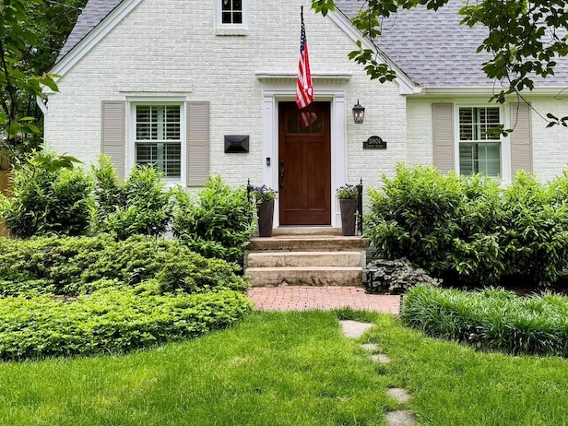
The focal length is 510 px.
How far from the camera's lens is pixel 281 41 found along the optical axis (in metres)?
9.92

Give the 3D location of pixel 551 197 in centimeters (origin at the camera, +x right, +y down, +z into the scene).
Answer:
(412, -23, 749)

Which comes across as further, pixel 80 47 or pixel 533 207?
pixel 80 47

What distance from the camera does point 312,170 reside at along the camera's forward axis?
10211mm

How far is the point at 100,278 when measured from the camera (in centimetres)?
681

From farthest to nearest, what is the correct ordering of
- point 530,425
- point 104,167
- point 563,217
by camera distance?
point 104,167 > point 563,217 > point 530,425

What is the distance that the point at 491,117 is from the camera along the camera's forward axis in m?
10.2

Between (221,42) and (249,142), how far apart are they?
205 cm

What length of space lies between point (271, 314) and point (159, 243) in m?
2.54

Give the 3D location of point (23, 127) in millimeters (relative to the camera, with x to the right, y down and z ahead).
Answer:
(-1331, -452, 2810)

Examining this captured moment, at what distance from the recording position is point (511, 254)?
7.37m

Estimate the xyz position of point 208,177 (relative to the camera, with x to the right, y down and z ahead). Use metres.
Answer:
(-1.31, -0.66, 9.41)

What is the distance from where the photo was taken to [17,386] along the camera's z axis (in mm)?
4028

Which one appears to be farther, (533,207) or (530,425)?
(533,207)

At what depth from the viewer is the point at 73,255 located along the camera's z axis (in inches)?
296

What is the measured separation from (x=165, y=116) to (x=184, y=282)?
475 centimetres

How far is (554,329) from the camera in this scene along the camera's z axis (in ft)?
14.6

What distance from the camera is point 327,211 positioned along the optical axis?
10231 millimetres

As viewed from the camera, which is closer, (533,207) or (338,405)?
(338,405)

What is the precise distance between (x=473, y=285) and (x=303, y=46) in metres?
4.76

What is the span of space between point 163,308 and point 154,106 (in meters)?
5.79

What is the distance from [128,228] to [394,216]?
4.22 metres

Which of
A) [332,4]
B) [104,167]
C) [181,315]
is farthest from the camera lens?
[104,167]
